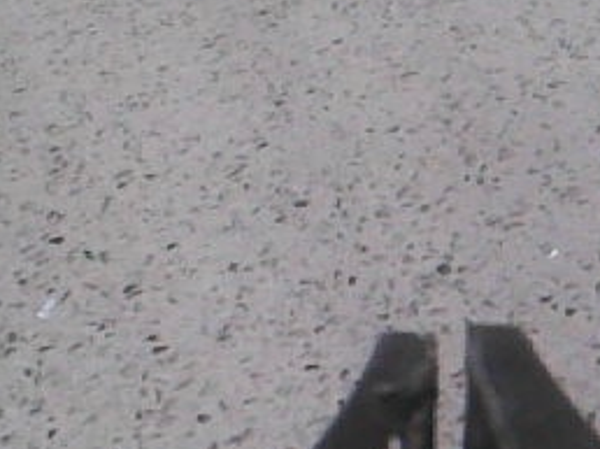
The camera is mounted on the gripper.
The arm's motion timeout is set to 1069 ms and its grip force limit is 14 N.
Prompt: Which is at a greater distance from the camera, the point at (x=422, y=38) or the point at (x=368, y=189)?
Response: point at (x=422, y=38)

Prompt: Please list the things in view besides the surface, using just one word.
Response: Gripper

Prompt: As seen in the photo, which lies farther from the camera: the grey table at (x=163, y=96) or the point at (x=543, y=296)?
Response: grey table at (x=163, y=96)

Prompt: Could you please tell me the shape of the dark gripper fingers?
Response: They are wedge-like, getting narrower towards their flat tips.

Prompt: Does the point at (x=531, y=319) or the point at (x=294, y=243) sit farther from the camera?
Response: point at (x=294, y=243)

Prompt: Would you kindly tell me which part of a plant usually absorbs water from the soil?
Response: The roots

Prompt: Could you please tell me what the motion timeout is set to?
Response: 1069 ms

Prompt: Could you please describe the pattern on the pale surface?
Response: It is covered with many small, dark, scattered specks.

